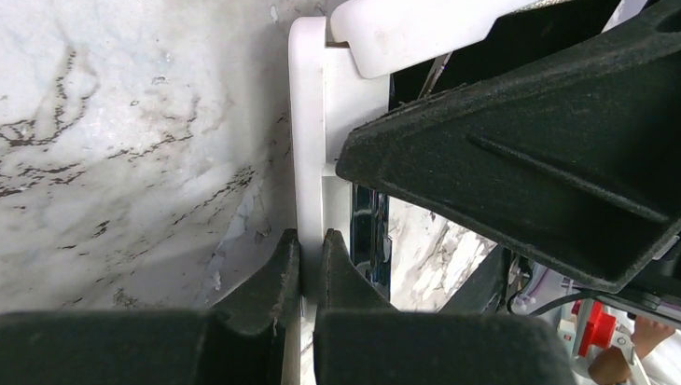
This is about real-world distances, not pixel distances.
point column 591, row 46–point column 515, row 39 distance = 4.8 cm
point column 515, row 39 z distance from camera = 13.3 cm
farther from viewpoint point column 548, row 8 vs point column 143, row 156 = point column 548, row 8
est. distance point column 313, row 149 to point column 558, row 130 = 6.2 cm
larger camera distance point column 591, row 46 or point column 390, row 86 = point column 390, row 86
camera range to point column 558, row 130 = 9.7 cm
